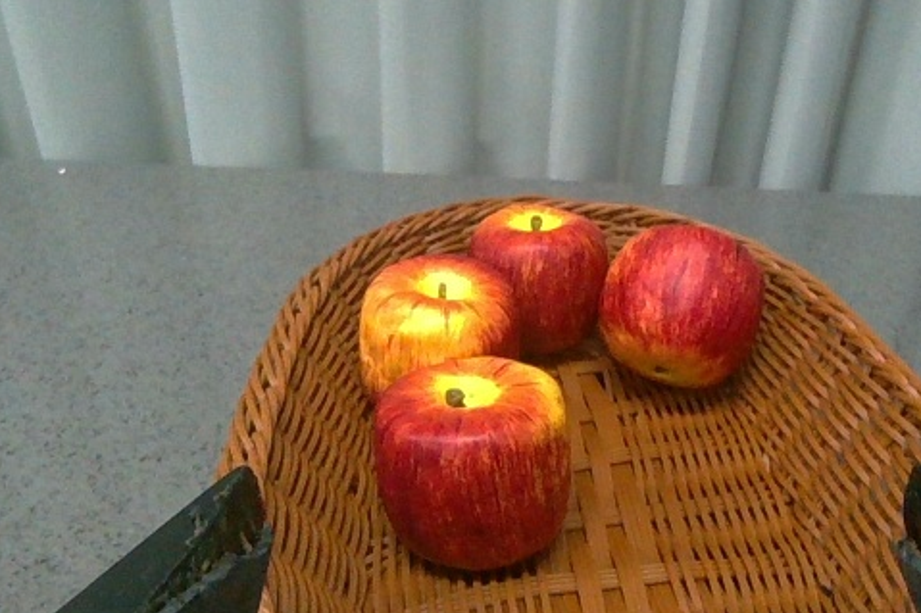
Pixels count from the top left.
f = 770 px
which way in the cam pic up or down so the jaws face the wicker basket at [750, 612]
down

